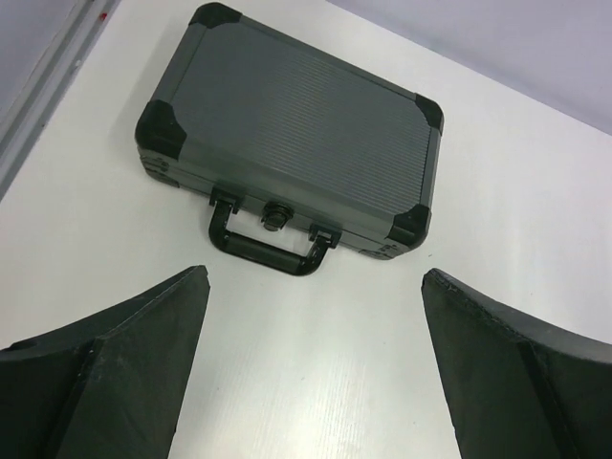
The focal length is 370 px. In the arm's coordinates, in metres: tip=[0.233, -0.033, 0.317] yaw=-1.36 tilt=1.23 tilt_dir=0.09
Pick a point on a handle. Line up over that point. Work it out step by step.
Handle: at (230, 243)
Where the gripper would land: (232, 332)
Error right in the image ≈ -0.011 m
Error up in the image ≈ 0.098 m
Image right, in the arm's axes = (cos(yaw), sin(yaw)) = (cos(-1.36), sin(-1.36)) = (0.209, -0.978)
Image up, in the arm's axes = (-sin(yaw), cos(yaw)) = (0.978, 0.209)
Move = error right * image right + error up * image up = -0.011 * (0.209, -0.978) + 0.098 * (0.978, 0.209) = (0.094, 0.031) m
New position = tip + move = (0.233, -0.033) + (0.094, 0.031) = (0.327, -0.002) m
Distance to move = sqrt(0.094^2 + 0.031^2) = 0.099 m
Lined up to begin with (within 0.02 m)? 0.099 >= 0.02, so no
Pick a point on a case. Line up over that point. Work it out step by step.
Case: at (258, 121)
Where the gripper would land: (232, 332)
Error right in the image ≈ 0.002 m
Error up in the image ≈ 0.211 m
Image right, in the arm's axes = (cos(yaw), sin(yaw)) = (cos(-1.36), sin(-1.36)) = (0.209, -0.978)
Image up, in the arm's axes = (-sin(yaw), cos(yaw)) = (0.978, 0.209)
Move = error right * image right + error up * image up = 0.002 * (0.209, -0.978) + 0.211 * (0.978, 0.209) = (0.207, 0.042) m
New position = tip + move = (0.233, -0.033) + (0.207, 0.042) = (0.440, 0.009) m
Distance to move = sqrt(0.207^2 + 0.042^2) = 0.211 m
Lined up to begin with (within 0.02 m)? 0.211 >= 0.02, so no
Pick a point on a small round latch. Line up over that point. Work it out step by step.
Small round latch: at (277, 214)
Where the gripper would land: (232, 332)
Error right in the image ≈ 0.035 m
Error up in the image ≈ 0.125 m
Image right, in the arm's axes = (cos(yaw), sin(yaw)) = (cos(-1.36), sin(-1.36)) = (0.209, -0.978)
Image up, in the arm's axes = (-sin(yaw), cos(yaw)) = (0.978, 0.209)
Move = error right * image right + error up * image up = 0.035 * (0.209, -0.978) + 0.125 * (0.978, 0.209) = (0.130, -0.008) m
New position = tip + move = (0.233, -0.033) + (0.130, -0.008) = (0.363, -0.041) m
Distance to move = sqrt(0.130^2 + (-0.008)^2) = 0.130 m
Lined up to begin with (within 0.02 m)? 0.130 >= 0.02, so no
